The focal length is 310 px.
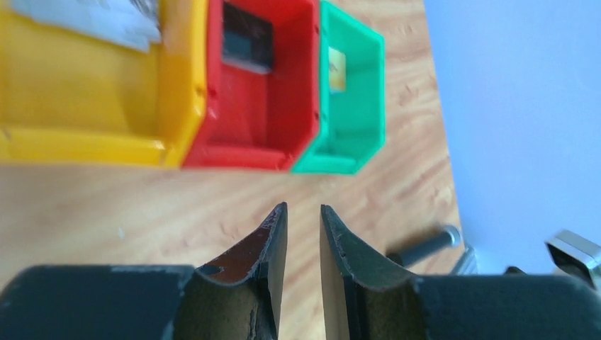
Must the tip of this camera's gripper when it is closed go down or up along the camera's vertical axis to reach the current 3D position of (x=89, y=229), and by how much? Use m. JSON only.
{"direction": "down", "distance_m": 0.027}

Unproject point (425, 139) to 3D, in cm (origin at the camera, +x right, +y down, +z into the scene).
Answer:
(25.1, -7.0, 64.3)

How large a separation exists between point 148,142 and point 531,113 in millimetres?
709

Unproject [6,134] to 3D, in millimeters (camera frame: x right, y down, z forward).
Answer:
(-175, -23, 177)

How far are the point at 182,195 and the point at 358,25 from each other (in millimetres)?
272

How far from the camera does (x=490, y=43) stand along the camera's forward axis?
2.068 feet

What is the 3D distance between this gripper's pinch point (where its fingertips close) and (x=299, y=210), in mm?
247

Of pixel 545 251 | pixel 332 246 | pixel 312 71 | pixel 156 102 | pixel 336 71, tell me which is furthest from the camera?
pixel 545 251

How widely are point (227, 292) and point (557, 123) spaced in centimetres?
76.5

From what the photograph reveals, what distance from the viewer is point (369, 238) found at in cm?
50.0

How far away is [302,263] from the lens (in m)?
0.399

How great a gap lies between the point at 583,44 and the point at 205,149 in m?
0.677

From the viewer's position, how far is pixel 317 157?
354 mm

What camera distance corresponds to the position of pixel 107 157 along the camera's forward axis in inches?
8.72

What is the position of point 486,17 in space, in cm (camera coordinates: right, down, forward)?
(36.9, -31.9, 62.0)

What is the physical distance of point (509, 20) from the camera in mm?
597

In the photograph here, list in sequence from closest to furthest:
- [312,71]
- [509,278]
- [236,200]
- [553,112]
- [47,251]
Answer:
1. [509,278]
2. [47,251]
3. [312,71]
4. [236,200]
5. [553,112]

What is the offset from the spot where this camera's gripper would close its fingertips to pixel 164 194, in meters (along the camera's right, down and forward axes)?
(-0.129, 0.002, 0.131)

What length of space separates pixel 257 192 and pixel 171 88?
0.148 metres

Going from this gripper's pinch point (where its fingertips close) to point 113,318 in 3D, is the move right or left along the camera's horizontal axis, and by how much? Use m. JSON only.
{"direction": "left", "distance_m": 0.018}

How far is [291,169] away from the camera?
1.108 ft

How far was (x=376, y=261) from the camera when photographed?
0.263 feet

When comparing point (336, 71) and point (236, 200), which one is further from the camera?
point (336, 71)

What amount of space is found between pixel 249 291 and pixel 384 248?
51.9 cm

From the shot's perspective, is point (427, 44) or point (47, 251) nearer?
point (47, 251)

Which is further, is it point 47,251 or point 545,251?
point 545,251

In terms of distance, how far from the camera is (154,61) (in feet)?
0.894
